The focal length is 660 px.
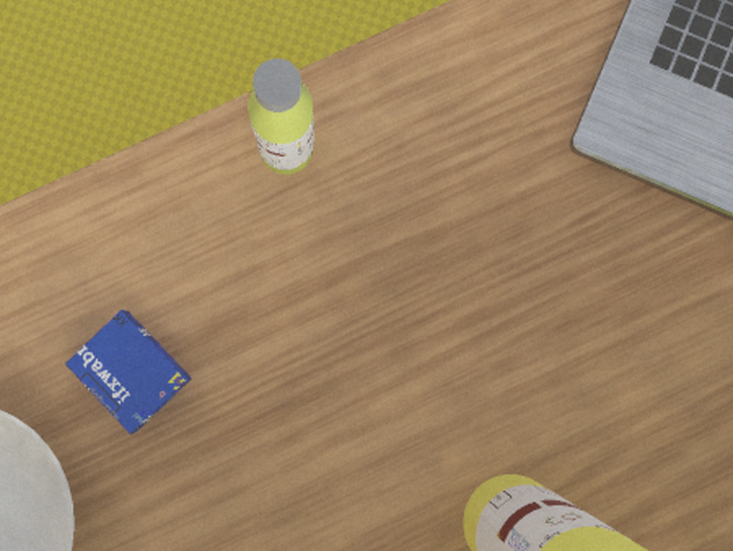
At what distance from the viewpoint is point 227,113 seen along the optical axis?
21.34 inches

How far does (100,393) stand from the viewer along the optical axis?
491mm

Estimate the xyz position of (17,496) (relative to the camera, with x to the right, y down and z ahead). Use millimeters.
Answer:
(-273, 173, 493)

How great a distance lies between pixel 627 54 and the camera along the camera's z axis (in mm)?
561

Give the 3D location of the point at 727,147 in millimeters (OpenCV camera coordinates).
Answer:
(289, -103, 559)

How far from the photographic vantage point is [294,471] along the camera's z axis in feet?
1.693

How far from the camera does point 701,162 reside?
556 mm

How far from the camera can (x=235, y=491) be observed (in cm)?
51.1

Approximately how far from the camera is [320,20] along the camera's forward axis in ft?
4.145

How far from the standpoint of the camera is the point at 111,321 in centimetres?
49.7

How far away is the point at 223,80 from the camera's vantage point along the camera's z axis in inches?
48.66
